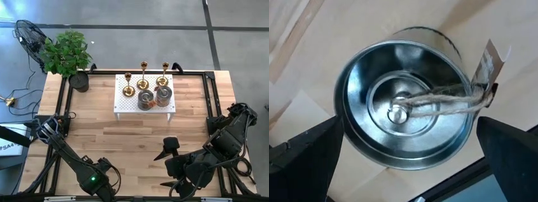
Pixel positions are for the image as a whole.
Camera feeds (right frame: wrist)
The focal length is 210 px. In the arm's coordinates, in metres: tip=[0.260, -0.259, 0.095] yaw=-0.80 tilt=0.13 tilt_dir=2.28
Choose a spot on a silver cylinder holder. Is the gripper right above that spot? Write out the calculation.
Silver cylinder holder: at (405, 111)
Where the gripper would land: (409, 124)
Gap right in the image ≈ -0.002 m
Gap up in the image ≈ 0.008 m
Image right, in the arm's axes = (cos(yaw), sin(yaw)) = (cos(-0.80), sin(-0.80)) = (0.697, -0.717)
Image up, in the arm's axes = (-sin(yaw), cos(yaw)) = (0.717, 0.697)
Move = gap right · image right + gap up · image up = -0.002 · (0.697, -0.717) + 0.008 · (0.717, 0.697) = (0.004, 0.007) m
Target = tip + move = (0.260, -0.259) + (0.004, 0.007) = (0.264, -0.252) m
Distance to move = √(0.004² + 0.007²) = 0.008 m
Lined up (within 0.02 m)? 0.008 < 0.02, so yes
